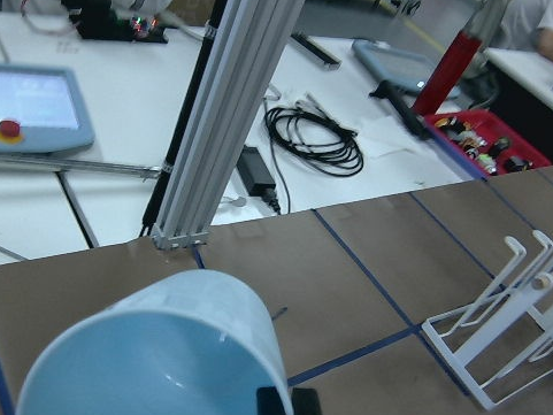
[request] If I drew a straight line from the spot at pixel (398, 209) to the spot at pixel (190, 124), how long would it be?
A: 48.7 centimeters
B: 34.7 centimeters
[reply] A
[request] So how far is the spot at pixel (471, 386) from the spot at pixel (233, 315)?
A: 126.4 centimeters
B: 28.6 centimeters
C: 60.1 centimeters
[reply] C
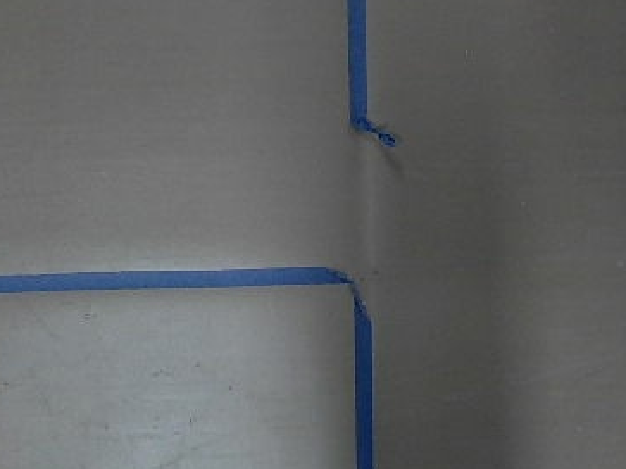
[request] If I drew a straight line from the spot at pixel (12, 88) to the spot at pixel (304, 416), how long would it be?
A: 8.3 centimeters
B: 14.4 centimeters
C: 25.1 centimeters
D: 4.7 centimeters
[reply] C
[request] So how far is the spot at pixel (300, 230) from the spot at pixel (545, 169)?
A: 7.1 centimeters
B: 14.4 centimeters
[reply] B
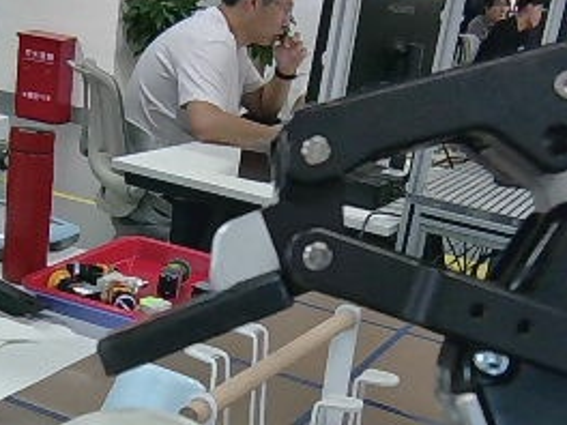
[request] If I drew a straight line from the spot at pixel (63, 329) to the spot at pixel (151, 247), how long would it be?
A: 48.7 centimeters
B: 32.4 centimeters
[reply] B
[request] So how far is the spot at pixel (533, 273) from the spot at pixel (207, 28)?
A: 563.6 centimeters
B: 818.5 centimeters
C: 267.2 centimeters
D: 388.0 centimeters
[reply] C
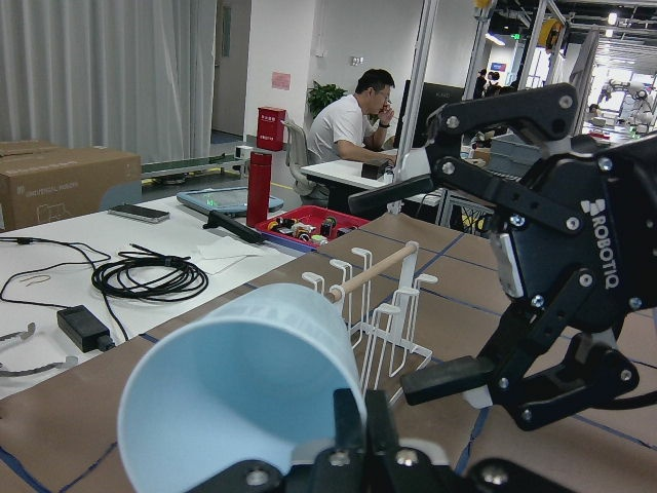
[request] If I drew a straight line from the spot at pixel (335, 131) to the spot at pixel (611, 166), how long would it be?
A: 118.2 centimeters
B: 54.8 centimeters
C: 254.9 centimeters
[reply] C
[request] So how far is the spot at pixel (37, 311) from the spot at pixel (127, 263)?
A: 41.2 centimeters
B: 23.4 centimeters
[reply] B
